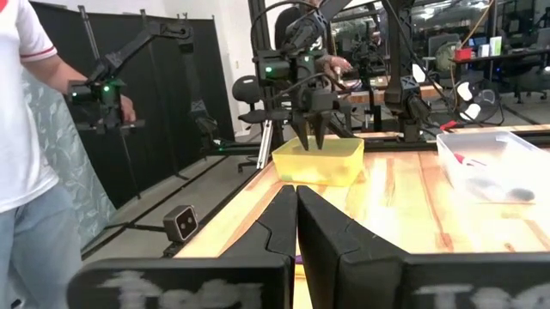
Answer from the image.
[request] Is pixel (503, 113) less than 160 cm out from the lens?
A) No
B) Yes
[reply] A
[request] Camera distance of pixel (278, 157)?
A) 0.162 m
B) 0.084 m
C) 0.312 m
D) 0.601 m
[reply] D
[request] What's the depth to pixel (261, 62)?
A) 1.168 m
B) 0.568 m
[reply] B
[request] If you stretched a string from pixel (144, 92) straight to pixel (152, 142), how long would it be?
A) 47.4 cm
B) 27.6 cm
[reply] A
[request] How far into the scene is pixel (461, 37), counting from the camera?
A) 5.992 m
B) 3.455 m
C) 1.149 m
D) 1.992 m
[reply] B
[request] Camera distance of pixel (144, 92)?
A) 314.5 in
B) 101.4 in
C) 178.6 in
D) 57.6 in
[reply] B
